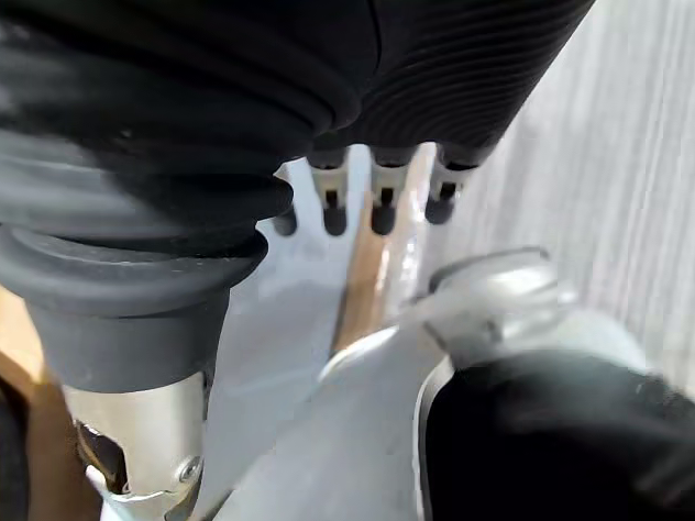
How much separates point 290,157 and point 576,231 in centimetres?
56.1

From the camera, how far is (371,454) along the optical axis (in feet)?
0.399

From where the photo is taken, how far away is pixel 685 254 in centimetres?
45.9

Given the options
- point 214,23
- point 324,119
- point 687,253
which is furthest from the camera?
point 687,253

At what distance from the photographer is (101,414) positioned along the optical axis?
0.206 feet

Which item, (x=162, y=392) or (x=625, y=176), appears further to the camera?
(x=625, y=176)

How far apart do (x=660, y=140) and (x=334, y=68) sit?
0.635m

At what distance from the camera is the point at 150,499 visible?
2.95 inches

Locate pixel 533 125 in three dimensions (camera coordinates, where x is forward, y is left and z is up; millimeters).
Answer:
(540, -292, 211)

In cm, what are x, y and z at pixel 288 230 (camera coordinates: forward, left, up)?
(16.2, 2.9, 1.5)

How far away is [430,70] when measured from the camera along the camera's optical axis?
6.5cm

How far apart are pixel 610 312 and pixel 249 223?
22.60 inches

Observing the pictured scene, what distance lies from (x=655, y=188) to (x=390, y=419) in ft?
1.850

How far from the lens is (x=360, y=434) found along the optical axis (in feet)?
0.436

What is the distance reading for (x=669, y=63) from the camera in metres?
0.491

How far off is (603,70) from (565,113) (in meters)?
0.079

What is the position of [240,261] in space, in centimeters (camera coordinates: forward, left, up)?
(6.3, 2.1, 0.0)

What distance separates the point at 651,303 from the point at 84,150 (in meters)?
0.622

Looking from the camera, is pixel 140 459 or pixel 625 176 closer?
pixel 140 459

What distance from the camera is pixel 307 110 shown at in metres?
0.059

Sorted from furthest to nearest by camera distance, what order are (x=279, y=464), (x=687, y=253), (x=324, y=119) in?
(x=687, y=253) → (x=279, y=464) → (x=324, y=119)

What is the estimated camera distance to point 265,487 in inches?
4.90

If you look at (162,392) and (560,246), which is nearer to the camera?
(162,392)
